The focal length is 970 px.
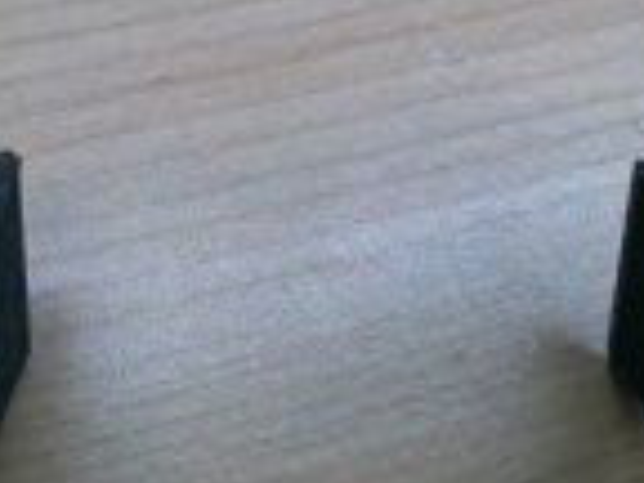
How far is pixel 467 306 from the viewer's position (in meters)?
0.121

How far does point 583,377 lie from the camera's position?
0.120m

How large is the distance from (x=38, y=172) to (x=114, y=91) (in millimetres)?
15

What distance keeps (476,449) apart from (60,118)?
66 mm

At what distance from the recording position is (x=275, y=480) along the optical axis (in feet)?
0.362

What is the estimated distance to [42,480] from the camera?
0.352 ft

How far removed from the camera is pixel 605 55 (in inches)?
5.44

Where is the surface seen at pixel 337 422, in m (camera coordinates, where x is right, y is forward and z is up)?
(0.001, 0.114, -0.021)

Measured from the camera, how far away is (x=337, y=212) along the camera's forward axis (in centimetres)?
12.4

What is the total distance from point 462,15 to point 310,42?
2.2 cm

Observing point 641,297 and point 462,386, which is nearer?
point 641,297

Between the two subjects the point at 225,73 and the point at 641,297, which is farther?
the point at 225,73

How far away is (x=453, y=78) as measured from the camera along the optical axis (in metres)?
0.134

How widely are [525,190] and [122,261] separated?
0.172ft

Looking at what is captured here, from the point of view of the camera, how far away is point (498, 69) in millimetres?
135

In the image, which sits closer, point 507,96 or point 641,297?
point 641,297

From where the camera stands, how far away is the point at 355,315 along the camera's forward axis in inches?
4.69

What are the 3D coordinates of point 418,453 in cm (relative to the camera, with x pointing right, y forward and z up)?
(1.1, 11.4, -2.4)

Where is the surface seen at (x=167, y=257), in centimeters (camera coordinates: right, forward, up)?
(-1.9, 11.9, -0.2)

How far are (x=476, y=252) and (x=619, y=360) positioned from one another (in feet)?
0.068

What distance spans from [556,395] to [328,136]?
4.3 centimetres
